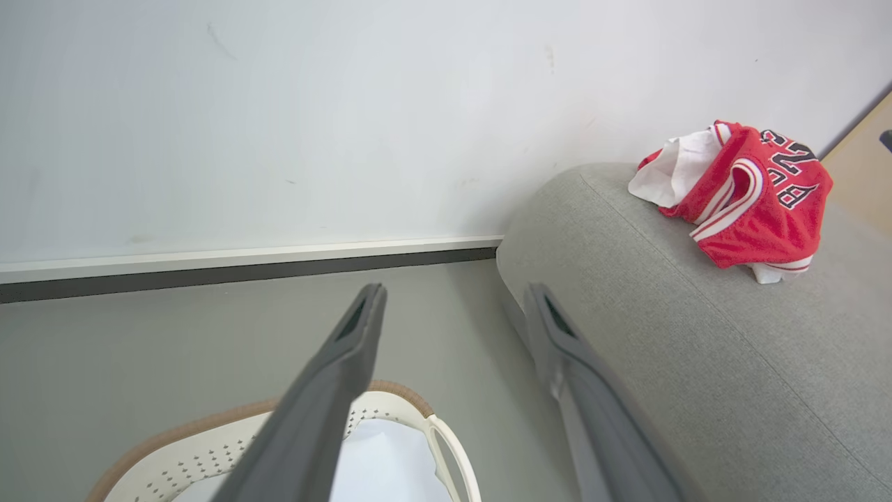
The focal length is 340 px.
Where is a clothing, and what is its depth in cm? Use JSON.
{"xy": [752, 195], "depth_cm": 35.1}
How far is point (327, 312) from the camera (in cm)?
59.1
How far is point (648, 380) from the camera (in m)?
0.395
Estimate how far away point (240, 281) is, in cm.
57.9
